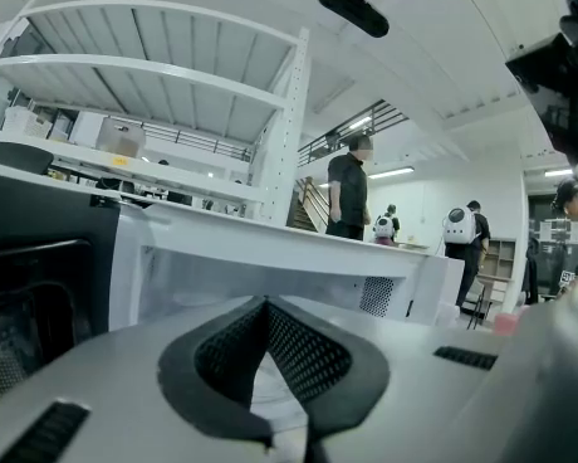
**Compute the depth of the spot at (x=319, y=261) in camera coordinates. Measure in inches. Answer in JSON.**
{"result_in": 6.4}

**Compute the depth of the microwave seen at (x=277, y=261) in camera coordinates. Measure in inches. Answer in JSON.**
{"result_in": 5.7}

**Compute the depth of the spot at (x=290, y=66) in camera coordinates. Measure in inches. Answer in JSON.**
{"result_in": 28.2}

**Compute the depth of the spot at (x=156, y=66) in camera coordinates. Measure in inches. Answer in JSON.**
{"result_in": 18.2}

